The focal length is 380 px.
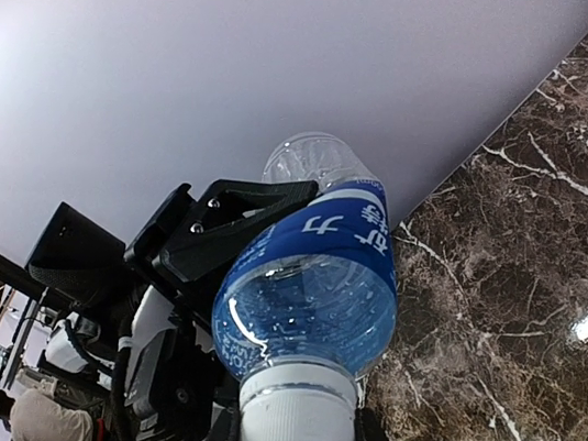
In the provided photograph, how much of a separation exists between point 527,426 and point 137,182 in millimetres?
532

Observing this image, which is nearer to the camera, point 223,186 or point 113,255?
point 223,186

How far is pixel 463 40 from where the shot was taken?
1.429 feet

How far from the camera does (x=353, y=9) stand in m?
0.405

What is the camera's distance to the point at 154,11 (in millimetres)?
375

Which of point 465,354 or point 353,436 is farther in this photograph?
point 465,354

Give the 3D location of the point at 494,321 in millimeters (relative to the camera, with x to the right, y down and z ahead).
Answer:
(201, 100, 332)

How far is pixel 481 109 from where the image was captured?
492 millimetres

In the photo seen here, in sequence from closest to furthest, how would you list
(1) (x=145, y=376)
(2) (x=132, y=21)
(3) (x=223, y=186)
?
(1) (x=145, y=376), (3) (x=223, y=186), (2) (x=132, y=21)

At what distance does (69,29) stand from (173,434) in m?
0.456

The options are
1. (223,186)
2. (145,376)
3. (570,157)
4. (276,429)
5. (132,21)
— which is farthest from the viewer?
(132,21)

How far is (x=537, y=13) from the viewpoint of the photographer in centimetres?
41.7

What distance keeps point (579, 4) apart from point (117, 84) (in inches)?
27.20

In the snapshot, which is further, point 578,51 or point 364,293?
point 578,51

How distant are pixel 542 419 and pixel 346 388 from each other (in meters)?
0.278

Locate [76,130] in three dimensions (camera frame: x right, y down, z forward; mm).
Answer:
(-288, -122, 433)

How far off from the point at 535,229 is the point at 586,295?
9.8 centimetres

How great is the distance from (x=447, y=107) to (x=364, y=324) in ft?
1.523

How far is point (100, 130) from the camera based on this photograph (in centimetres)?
44.0

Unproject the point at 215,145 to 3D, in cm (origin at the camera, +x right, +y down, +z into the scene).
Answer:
(-10.1, -9.8, 47.7)

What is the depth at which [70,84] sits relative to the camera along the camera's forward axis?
15.76 inches

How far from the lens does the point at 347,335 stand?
10.7cm

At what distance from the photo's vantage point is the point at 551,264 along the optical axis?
311 millimetres
